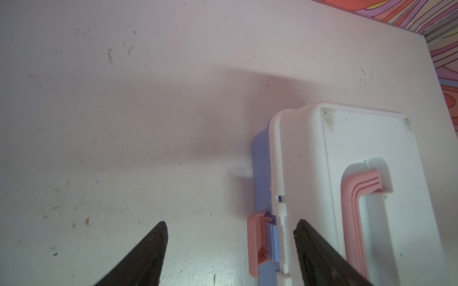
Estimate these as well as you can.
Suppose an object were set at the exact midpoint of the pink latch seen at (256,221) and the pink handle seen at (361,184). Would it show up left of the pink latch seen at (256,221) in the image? No.
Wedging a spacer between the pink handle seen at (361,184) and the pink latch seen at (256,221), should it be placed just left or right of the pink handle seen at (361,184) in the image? Left.
